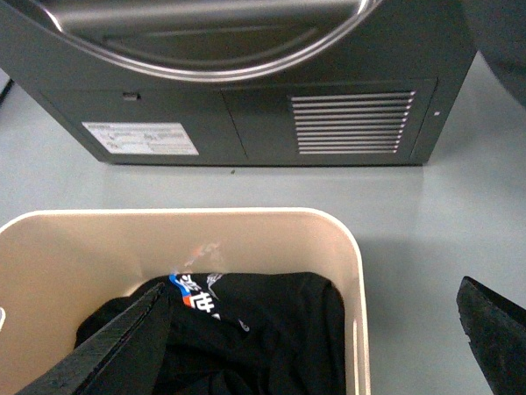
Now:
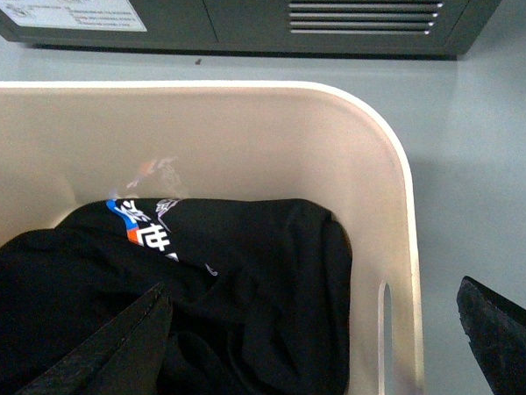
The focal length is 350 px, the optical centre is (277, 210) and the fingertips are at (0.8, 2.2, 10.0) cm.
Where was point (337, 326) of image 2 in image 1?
[336, 362]
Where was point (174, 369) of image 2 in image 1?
out of view
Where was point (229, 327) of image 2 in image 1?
[259, 369]
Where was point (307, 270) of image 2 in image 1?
[314, 322]
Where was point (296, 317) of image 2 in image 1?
[308, 357]
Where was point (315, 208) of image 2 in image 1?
[319, 278]
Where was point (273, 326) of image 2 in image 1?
[291, 365]
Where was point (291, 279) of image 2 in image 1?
[303, 330]
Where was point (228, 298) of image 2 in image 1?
[258, 346]
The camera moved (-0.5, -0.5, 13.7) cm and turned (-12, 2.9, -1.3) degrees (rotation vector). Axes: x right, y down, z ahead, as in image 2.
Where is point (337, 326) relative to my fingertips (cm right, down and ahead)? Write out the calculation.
In image 1: (336, 362)
Lens distortion: small
With the camera's turn undone = (336, 362) rotated by (12, -2.9, 1.3) degrees = (312, 281)
Shift in y = 281 - 326 = -45 px
Pixels from centre = 281 - 210 = 71 px
Depth = (focal length × move down - pixels from centre × move ahead) / shift = (350 × (-0.5) - 71 × 13.7) / (-45) = (-175 - 972.7) / (-45) = -1147.7 / (-45) = 25.5 cm
Right of the camera = (x - centre x) × depth / focal length = (337 - 277) × 25.5 / 350 = 4.4 cm
Down from the camera = (y - centre y) × depth / focal length = (326 - 210) × 25.5 / 350 = 8.5 cm
Offset = (right, down, depth) - fingertips = (4.4, 8.5, 25.5) - (0.8, 2.2, 10.0) = (3.6, 6.3, 15.5) cm
Between the fingers? no
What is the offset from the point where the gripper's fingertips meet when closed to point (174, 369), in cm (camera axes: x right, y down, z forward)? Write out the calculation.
In image 1: out of view, so can't triangulate
Depth by eye ≈ 27.4 cm
Right of the camera = (x - centre x) × depth / focal length = (174 - 277) × 27.4 / 350 = -8.1 cm
Down from the camera = (y - centre y) × depth / focal length = (369 - 210) × 27.4 / 350 = 12.4 cm
Offset = (right, down, depth) - fingertips = (-8.1, 12.4, 27.4) - (0.8, 2.2, 10.0) = (-8.9, 10.2, 17.4) cm
Between the fingers? no
